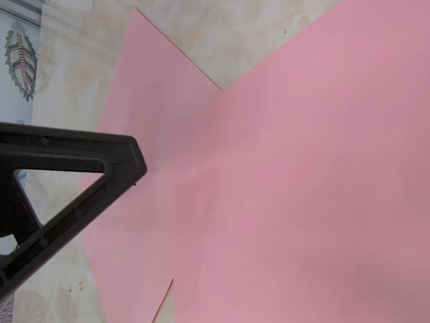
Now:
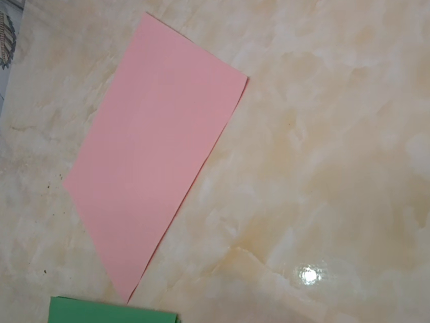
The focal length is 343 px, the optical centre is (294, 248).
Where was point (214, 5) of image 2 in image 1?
[257, 126]
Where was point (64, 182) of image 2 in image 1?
[82, 297]
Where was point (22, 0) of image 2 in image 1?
[38, 16]
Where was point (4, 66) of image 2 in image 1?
[28, 98]
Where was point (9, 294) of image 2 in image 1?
out of view
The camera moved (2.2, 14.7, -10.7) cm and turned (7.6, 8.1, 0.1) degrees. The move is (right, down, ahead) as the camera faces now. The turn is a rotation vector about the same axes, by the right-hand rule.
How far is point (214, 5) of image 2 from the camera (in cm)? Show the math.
Same point in image 1: (257, 126)
Lens distortion: small, but non-square pixels can throw off triangulation
Depth by eye: about 27.3 cm
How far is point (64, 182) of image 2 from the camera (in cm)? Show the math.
Same point in image 1: (82, 297)
Lens distortion: small, but non-square pixels can throw off triangulation
Depth by eye: about 37.8 cm
